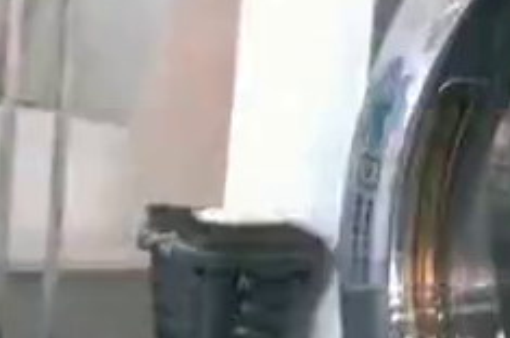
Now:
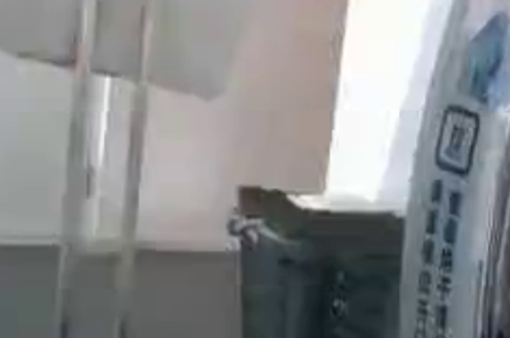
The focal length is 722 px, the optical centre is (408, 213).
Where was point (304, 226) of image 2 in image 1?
[212, 238]
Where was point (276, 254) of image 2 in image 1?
[189, 264]
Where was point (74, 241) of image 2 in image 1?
[1, 263]
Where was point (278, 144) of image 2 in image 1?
[173, 160]
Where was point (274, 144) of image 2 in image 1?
[166, 162]
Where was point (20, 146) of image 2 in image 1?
out of view
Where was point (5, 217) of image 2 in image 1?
out of view
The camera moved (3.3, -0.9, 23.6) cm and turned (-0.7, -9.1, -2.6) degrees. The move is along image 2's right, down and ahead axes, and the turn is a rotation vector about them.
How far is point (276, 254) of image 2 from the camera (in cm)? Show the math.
Same point in image 1: (189, 264)
Lens distortion: small
Without the rotation = (189, 264) rotated by (0.7, 9.1, 2.6) degrees = (308, 246)
Parallax in x = 308 - 276 = 32 px
Pixels from centre = 308 - 408 = -100 px
Depth = (focal length * move right - pixels from centre * move ahead) / parallax = (722 * 3.3 - (-100) * 23.6) / 32 = (2382.6 - (-2360)) / 32 = 4742.6 / 32 = 148.2 cm
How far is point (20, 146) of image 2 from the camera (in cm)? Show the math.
Same point in image 1: out of view, so can't triangulate
Depth: about 291.1 cm
